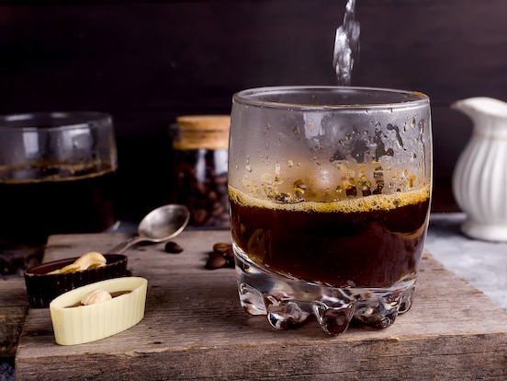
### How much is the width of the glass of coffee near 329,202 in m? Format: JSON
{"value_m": 0.075}

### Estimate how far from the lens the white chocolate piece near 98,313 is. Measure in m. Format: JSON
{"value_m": 0.361}

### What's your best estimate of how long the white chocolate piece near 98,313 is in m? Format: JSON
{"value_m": 0.037}

